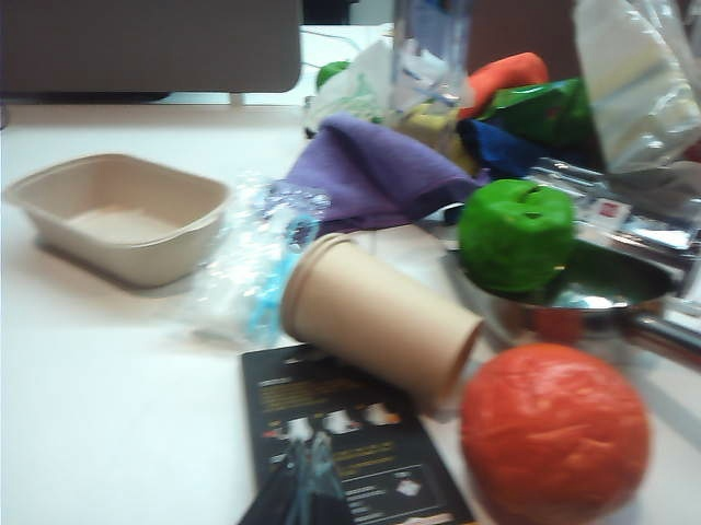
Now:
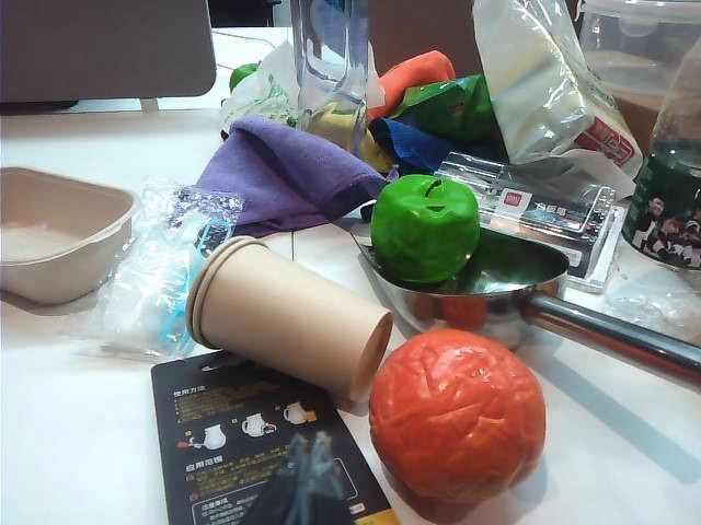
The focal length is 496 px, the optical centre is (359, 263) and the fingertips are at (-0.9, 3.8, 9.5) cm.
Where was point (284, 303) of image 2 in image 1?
[376, 303]
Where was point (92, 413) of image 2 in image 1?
[183, 396]
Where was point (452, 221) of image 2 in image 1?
[549, 229]
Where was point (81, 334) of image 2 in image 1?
[175, 318]
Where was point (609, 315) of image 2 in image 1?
out of view
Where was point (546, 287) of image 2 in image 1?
[649, 306]
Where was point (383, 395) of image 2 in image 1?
[478, 406]
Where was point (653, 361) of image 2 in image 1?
out of view
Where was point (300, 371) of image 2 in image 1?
[386, 372]
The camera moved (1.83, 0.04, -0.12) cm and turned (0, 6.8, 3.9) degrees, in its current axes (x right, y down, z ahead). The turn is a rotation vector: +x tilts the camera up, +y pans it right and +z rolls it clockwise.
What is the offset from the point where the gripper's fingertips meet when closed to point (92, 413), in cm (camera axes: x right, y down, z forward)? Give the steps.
Match in image 1: (183, 396)
Lens distortion: small
Without the rotation = (183, 396) rotated by (0, -6.8, -3.9) degrees = (124, 417)
Shift in x = 124 − 92 = 32 px
Pixels from centre = 124 − 359 = -235 px
Depth = (focal length × move right − pixels from centre × move ahead) / shift = (496 × 1.83 − (-235) × (-0.12)) / 32 = (907.68 − 28.2) / 32 = 879.48 / 32 = 27.5 cm
Right of the camera = (x − centre x) × depth / focal length = (92 − 359) × 27.5 / 496 = -14.8 cm
Down from the camera = (y − centre y) × depth / focal length = (413 − 263) × 27.5 / 496 = 8.3 cm
From the fingertips = (right, down, depth) − fingertips = (-14.8, 8.3, 27.5) − (-0.9, 3.8, 9.5) = (-13.9, 4.5, 18.0) cm
Between the fingers? no
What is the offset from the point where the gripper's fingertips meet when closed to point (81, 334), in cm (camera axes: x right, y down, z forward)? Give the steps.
Match in image 1: (175, 318)
Lens distortion: small
Without the rotation = (175, 318) rotated by (0, -6.8, -3.9) degrees = (109, 336)
Shift in x = 109 − 81 = 28 px
Pixels from centre = 109 − 359 = -250 px
Depth = (focal length × move right − pixels from centre × move ahead) / shift = (496 × 1.83 − (-250) × (-0.12)) / 28 = (907.68 − 30) / 28 = 877.68 / 28 = 31.3 cm
Right of the camera = (x − centre x) × depth / focal length = (81 − 359) × 31.3 / 496 = -17.5 cm
Down from the camera = (y − centre y) × depth / focal length = (334 − 263) × 31.3 / 496 = 4.5 cm
From the fingertips = (right, down, depth) − fingertips = (-17.5, 4.5, 31.3) − (-0.9, 3.8, 9.5) = (-16.6, 0.7, 21.8) cm
Between the fingers? no
